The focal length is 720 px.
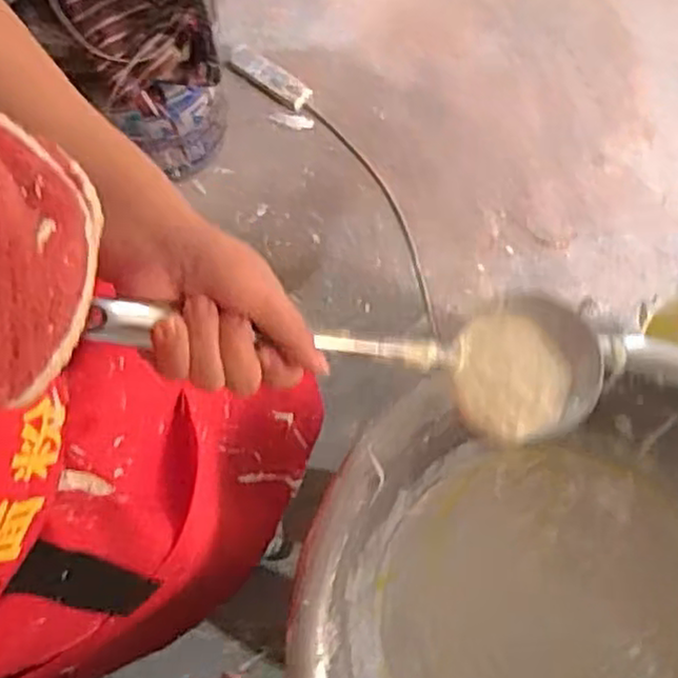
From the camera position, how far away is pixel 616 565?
0.749 meters

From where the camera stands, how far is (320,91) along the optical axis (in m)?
1.652

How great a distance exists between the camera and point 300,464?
86.7 cm

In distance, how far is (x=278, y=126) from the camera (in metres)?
1.586

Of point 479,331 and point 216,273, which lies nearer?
point 216,273

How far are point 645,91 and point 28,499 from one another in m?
1.653

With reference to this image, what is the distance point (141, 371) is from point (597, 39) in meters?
1.531

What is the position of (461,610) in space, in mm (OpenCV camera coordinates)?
(129, 284, 759)

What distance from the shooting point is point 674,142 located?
1.595 metres

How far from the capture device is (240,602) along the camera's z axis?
52.09 inches

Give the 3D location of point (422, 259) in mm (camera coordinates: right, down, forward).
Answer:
(174, -165, 1506)

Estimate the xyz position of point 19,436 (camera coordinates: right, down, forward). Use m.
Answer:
(-0.127, 0.039, 0.288)

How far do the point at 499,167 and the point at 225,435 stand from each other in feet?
3.936

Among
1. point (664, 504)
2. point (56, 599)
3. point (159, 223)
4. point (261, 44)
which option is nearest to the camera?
point (159, 223)

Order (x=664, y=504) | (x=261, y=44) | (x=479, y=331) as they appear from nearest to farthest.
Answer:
(x=479, y=331) → (x=664, y=504) → (x=261, y=44)

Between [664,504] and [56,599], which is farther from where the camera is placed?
[664,504]

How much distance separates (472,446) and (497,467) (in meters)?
0.036

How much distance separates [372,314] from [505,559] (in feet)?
2.563

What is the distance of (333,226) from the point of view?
1.565 metres

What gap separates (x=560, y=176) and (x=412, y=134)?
0.346 metres

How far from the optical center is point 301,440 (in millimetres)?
836

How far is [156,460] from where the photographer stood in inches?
19.23
